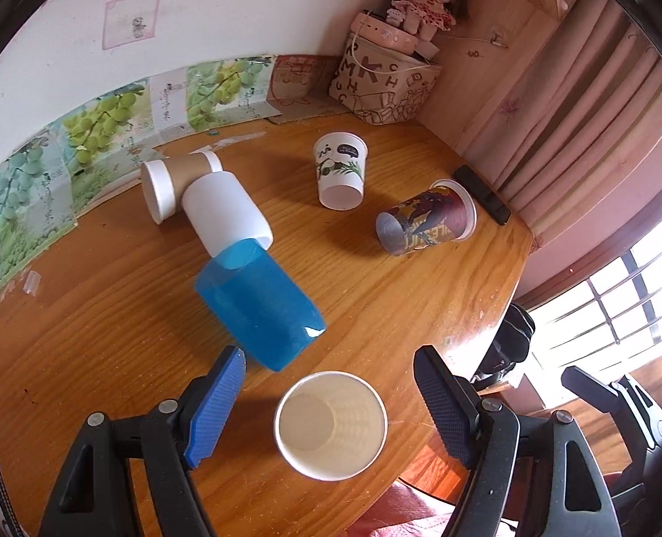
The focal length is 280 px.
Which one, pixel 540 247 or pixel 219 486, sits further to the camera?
pixel 540 247

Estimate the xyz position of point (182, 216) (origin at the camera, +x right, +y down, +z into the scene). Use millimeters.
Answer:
(-169, -61, 278)

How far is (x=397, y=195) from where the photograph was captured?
40.6cm

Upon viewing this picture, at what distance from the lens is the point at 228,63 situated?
0.318 meters

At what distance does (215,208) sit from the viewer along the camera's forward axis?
23.7cm

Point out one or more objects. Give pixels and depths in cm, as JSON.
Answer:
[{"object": "lettered box", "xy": [385, 81], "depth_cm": 41.7}, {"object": "comic-print cup", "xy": [429, 220], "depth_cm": 30.2}, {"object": "brown tube cup", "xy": [169, 184], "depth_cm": 22.8}, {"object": "panda-print cup", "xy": [340, 170], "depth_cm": 30.9}, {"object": "black phone", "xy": [483, 193], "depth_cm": 49.5}, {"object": "blue cup", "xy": [259, 309], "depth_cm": 20.4}]

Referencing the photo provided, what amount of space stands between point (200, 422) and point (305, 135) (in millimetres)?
441

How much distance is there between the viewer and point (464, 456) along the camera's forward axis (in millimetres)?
60

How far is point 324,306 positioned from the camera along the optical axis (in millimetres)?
279

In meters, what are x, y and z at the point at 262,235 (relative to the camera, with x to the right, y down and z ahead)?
(-0.063, -0.030, 0.248)

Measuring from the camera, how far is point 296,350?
206 millimetres

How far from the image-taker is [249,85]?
0.384m

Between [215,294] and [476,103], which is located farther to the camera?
[476,103]

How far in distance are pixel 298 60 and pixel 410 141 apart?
0.280 metres

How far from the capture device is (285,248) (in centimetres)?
29.8

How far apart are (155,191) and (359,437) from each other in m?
0.277

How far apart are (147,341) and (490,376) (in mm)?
894

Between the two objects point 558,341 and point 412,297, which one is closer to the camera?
point 412,297
